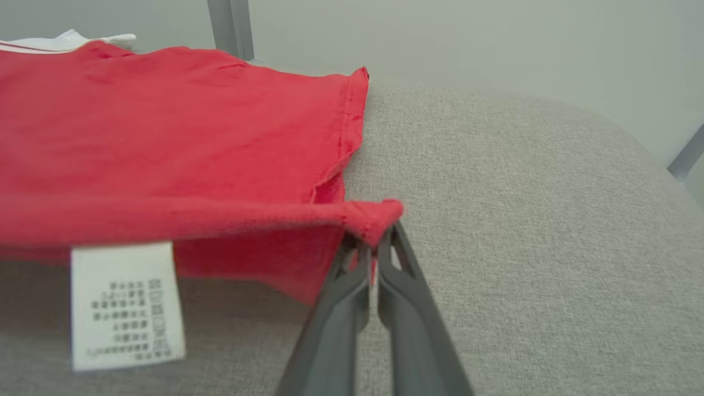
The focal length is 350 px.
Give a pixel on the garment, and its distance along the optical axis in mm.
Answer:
(117, 127), 247 mm

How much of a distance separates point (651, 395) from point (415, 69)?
0.617 metres

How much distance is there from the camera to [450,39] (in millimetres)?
632

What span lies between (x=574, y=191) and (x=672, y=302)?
0.306 ft

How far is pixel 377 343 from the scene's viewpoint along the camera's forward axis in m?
0.163

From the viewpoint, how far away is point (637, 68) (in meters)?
0.638

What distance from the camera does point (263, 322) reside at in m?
0.165

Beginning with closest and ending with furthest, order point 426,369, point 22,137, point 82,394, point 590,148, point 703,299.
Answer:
point 426,369
point 82,394
point 703,299
point 22,137
point 590,148

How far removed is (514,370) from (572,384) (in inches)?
1.07

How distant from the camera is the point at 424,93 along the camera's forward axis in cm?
36.5

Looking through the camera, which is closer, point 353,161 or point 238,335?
point 238,335

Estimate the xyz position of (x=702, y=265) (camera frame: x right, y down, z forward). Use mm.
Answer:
(235, 45, 224)

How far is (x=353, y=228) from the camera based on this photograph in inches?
3.57

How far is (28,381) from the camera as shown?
0.140 meters

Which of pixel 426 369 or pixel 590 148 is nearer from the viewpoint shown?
pixel 426 369

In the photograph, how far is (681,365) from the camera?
0.169 m

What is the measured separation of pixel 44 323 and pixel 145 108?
0.166 metres

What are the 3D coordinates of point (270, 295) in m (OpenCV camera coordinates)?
(-0.039, 0.048, 0.173)
